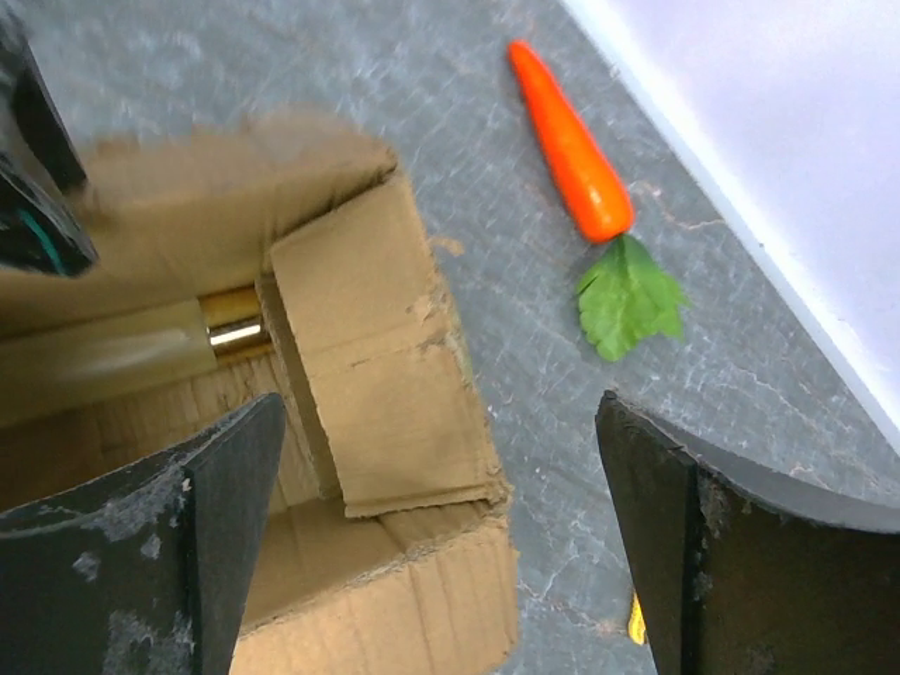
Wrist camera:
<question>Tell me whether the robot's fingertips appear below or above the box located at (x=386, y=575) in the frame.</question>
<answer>above</answer>
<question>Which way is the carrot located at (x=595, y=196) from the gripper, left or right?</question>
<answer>right</answer>
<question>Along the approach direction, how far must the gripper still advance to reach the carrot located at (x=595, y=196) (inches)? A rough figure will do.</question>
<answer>10</answer>
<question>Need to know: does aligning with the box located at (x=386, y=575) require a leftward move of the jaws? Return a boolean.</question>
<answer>true</answer>
